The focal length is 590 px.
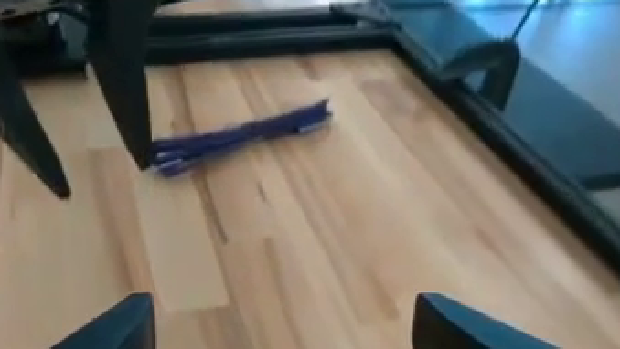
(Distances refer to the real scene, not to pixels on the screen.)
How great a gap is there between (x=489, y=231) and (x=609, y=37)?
2.961 m

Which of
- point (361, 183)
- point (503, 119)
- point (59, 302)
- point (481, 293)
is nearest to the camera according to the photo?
point (59, 302)

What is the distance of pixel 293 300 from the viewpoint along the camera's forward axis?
350 mm

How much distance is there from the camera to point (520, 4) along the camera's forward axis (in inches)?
128.15

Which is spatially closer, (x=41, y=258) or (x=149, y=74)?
(x=41, y=258)

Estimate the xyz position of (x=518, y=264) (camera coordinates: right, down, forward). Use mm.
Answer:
(136, 60, 403)

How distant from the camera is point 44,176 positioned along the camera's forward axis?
21.6cm

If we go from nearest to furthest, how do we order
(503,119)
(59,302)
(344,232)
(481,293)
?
(59,302) → (481,293) → (344,232) → (503,119)

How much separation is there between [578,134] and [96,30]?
88.92 inches

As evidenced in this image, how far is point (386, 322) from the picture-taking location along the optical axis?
34.6cm

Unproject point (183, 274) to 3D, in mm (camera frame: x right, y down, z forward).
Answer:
(-78, 62, 353)

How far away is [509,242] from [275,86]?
253 millimetres

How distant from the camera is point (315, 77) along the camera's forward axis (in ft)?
1.905

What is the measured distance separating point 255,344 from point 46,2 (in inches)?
7.92

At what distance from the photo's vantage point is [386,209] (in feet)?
1.420

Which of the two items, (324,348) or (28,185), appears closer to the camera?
(324,348)

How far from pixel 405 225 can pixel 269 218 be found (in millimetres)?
95

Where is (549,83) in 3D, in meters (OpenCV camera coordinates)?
(0.961, -0.365, 2.551)

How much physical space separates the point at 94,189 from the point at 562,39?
2921 mm

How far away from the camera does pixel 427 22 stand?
2928 mm

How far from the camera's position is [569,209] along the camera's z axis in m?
0.441

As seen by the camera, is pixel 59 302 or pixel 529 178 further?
pixel 529 178

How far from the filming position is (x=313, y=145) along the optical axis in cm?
48.7
